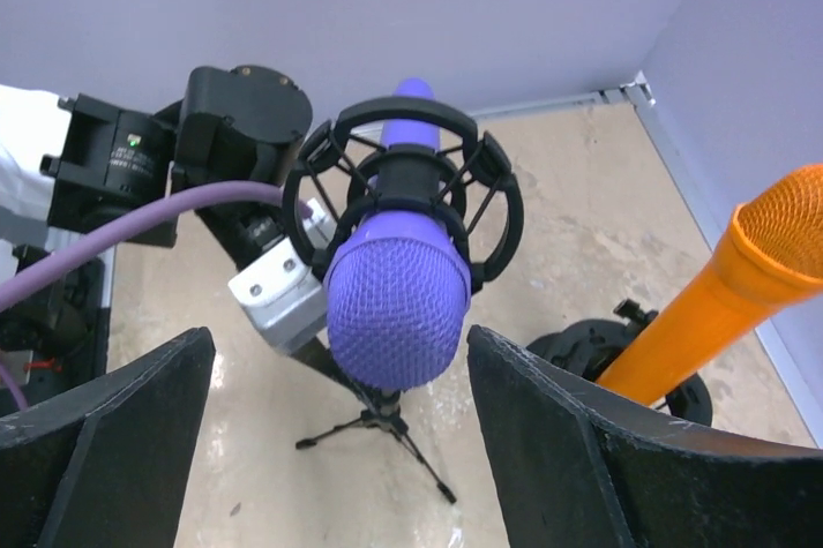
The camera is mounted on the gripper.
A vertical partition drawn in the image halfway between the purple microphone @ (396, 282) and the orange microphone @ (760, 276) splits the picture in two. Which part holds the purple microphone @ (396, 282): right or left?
left

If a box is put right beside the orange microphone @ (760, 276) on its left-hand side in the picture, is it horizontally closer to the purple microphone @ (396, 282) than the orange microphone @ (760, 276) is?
yes

